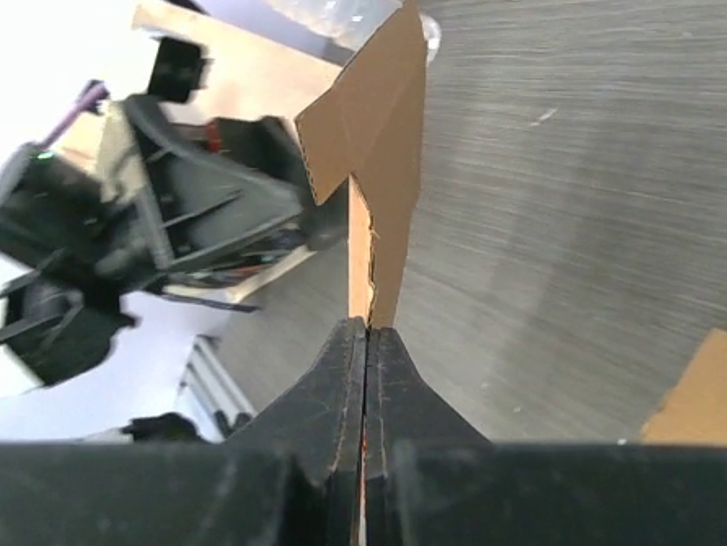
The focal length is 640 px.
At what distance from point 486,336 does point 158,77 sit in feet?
0.937

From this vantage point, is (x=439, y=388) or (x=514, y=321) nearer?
(x=514, y=321)

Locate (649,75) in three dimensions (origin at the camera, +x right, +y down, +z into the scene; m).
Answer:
(0.183, -0.126, 0.399)

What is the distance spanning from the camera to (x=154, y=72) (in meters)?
0.399

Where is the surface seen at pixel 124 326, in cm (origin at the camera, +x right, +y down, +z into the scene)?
(-16.8, 3.8, 45.3)

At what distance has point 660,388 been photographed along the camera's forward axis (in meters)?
0.350

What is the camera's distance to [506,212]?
478 mm

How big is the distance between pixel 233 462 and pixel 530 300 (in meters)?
0.423

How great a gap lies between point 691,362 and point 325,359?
28.6 centimetres

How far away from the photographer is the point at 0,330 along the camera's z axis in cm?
43.9

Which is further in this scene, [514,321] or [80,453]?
[514,321]

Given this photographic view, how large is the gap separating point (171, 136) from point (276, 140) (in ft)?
0.314

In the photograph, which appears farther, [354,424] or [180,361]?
[180,361]

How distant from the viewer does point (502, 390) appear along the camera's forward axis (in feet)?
1.453

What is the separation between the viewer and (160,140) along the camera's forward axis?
347mm

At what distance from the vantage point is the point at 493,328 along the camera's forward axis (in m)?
0.463

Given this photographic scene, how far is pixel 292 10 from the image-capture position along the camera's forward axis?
0.546m
